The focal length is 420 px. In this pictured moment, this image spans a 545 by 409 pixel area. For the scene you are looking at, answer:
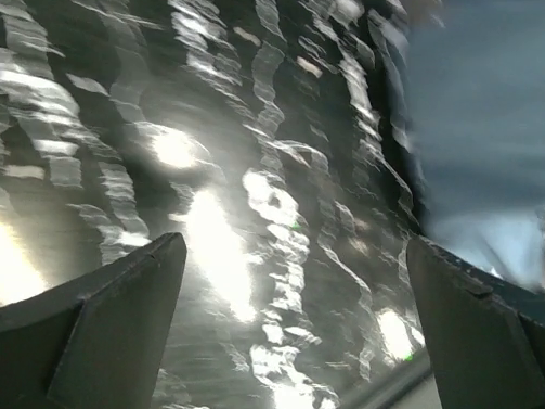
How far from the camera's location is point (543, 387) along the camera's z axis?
0.215 ft

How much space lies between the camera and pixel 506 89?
9.66 inches

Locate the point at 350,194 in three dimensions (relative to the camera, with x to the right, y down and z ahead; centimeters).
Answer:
(6.0, -0.8, 32.2)

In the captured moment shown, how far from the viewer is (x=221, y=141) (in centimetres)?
27.7

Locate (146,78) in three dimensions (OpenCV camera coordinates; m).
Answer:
(-0.074, -0.075, 0.254)

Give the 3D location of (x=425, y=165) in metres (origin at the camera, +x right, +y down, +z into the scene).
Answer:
(0.122, -0.031, 0.330)

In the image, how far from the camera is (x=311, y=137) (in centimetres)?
30.2

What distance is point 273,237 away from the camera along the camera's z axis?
11.87 inches

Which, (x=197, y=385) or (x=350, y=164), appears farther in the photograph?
(x=350, y=164)

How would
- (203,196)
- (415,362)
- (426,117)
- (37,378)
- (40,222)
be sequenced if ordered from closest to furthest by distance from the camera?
(37,378)
(40,222)
(203,196)
(426,117)
(415,362)

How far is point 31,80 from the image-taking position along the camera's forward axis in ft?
0.760

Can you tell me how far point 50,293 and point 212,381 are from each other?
9.13 inches

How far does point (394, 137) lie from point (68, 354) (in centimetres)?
29.6

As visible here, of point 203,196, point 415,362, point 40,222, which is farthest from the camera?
point 415,362

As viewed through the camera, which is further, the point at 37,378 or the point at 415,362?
the point at 415,362

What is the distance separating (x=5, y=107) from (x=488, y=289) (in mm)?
244

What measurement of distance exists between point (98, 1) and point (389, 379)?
35.7cm

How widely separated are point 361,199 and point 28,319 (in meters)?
0.276

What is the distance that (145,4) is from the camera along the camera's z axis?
9.74 inches

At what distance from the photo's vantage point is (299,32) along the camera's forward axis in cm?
28.7

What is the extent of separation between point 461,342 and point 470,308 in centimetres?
1.1

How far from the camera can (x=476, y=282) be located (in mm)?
97
